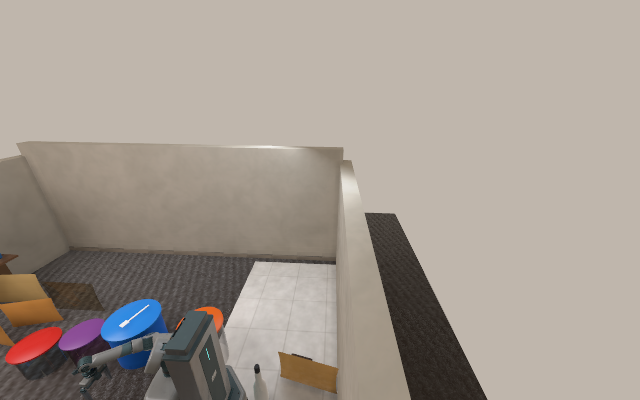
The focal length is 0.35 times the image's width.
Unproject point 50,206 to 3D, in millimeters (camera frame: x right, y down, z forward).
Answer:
(-3413, 82, 3053)

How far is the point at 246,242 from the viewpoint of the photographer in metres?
3.118

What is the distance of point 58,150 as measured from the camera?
8.978 ft

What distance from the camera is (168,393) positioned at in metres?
1.201

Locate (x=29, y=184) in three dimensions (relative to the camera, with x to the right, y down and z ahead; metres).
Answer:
(-3.422, -0.183, 2.839)

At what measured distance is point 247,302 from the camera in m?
2.507

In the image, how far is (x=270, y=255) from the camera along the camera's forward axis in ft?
10.361

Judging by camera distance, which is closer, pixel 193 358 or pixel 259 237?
pixel 193 358

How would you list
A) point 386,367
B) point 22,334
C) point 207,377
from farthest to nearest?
point 22,334
point 207,377
point 386,367

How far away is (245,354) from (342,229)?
1.363 m

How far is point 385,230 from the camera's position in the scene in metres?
3.843

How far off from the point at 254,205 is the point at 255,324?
1.281 m

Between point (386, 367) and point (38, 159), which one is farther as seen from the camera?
point (38, 159)

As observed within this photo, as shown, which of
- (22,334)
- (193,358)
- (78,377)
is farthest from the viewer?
(22,334)

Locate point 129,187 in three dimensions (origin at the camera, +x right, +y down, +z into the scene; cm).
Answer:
(-227.7, -14.9, 288.1)

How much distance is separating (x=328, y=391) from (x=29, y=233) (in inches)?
149.67

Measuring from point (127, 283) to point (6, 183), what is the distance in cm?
168.1

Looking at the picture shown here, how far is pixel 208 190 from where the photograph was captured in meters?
2.842

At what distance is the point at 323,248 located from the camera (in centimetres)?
309.2

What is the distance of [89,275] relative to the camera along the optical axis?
2860mm

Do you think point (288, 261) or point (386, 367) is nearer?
point (386, 367)

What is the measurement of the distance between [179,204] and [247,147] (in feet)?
3.805

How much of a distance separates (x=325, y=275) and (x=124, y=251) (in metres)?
2.746
